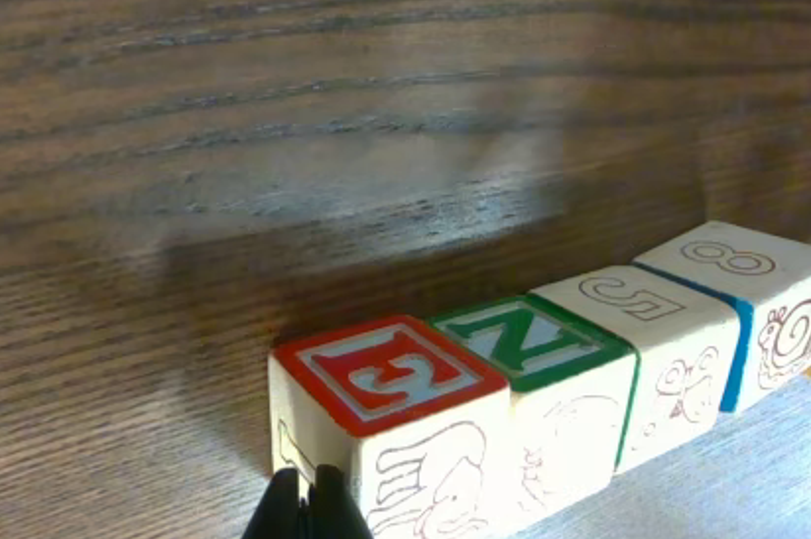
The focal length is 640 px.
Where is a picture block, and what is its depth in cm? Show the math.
Position in the image: (772, 274)
Edge pixels: (714, 223), (802, 372)
Size in pixels = sqrt((802 - 714)^2 + (372 - 223)^2) = 173 px
Real size ≈ 4.0 cm
Depth = focal length * real size / size in pixels = 640 * 4.0 / 173 = 14.8 cm
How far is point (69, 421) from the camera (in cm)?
10.0
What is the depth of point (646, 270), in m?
0.149
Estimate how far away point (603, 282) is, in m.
0.139
